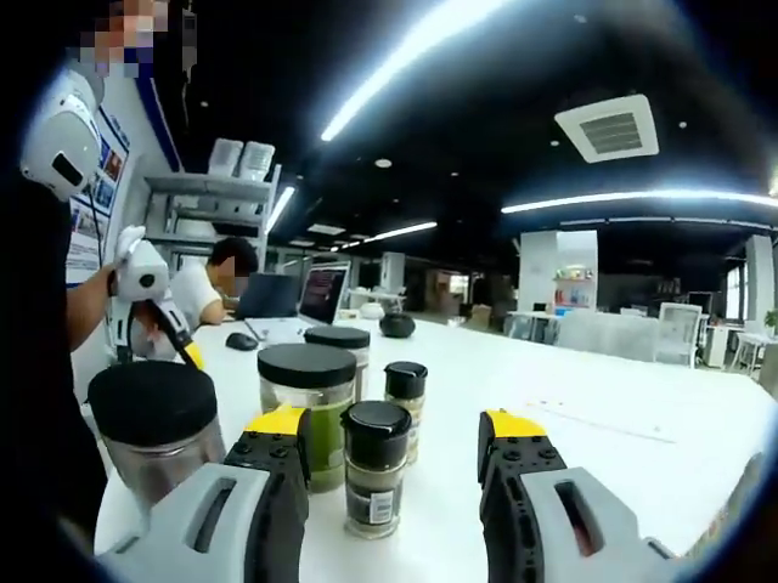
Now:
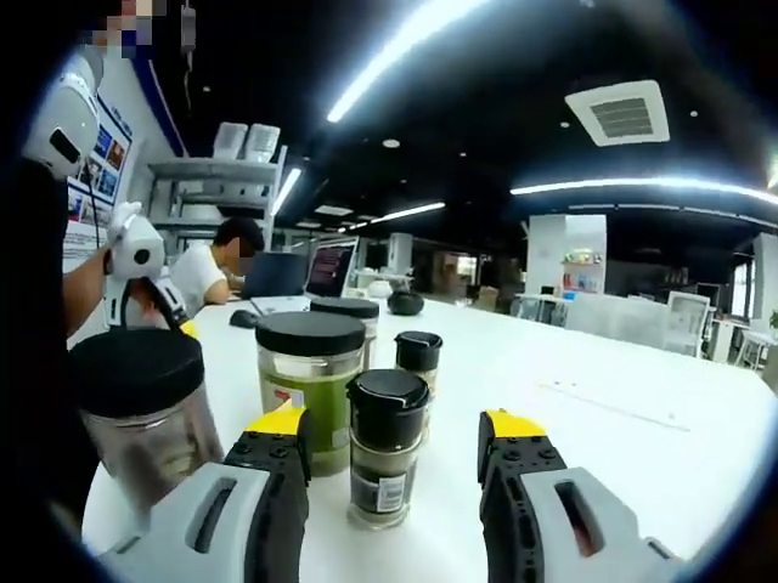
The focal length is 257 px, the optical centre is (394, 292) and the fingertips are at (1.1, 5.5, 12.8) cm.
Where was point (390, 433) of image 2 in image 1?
[378, 455]
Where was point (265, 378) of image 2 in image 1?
[267, 405]
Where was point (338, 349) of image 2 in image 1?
[331, 382]
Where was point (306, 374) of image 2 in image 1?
[304, 404]
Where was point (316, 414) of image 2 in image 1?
[314, 437]
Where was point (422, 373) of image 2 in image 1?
[409, 401]
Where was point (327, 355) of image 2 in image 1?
[322, 387]
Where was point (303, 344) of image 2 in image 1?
[300, 377]
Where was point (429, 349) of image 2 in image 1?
[416, 378]
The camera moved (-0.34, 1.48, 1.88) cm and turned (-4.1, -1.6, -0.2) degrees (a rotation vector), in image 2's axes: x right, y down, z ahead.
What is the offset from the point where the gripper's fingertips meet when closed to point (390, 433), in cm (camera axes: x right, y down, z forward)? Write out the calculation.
In image 1: (378, 455)
Lens distortion: too large to triangulate
Depth ≈ 10.8 cm
Right of the camera ≈ -0.2 cm
Down from the camera ≈ 6.7 cm
From the fingertips = (right, down, depth) − fingertips = (-0.2, 6.7, 10.8) − (1.1, 5.5, 12.8) = (-1.3, 1.2, -2.0) cm
Is that point where the fingertips would close? maybe
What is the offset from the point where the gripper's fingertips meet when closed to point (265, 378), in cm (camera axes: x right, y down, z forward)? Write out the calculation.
In image 1: (267, 405)
Lens distortion: too large to triangulate
Depth ≈ 15.3 cm
Right of the camera ≈ -8.8 cm
Down from the camera ≈ 5.9 cm
From the fingertips = (right, down, depth) − fingertips = (-8.8, 5.9, 15.3) − (1.1, 5.5, 12.8) = (-9.9, 0.4, 2.5) cm
Is that point where the fingertips would close? no
